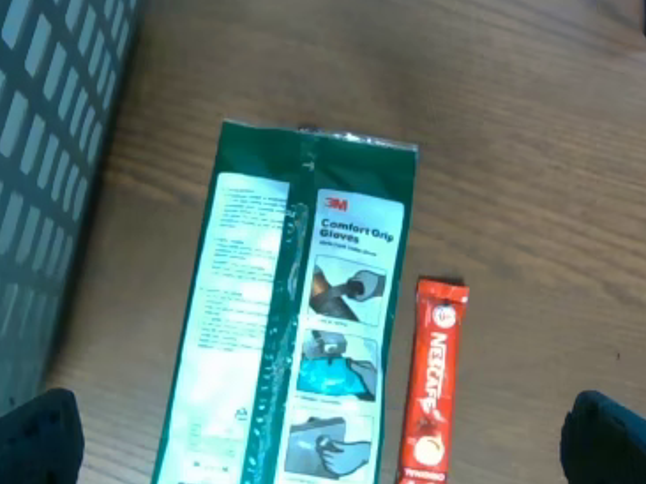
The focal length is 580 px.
Input: Which piece, right or left, would the small orange-edged packet seen at column 429, row 387 land in if the picture were sliced top to bottom at a point between the long green glove package and the small orange-edged packet seen at column 429, row 387?
Output: Right
Input: Is it accurate to tell a viewer of this photo that the long green glove package sits on the left side of the small orange-edged packet seen at column 429, row 387?
Output: Yes
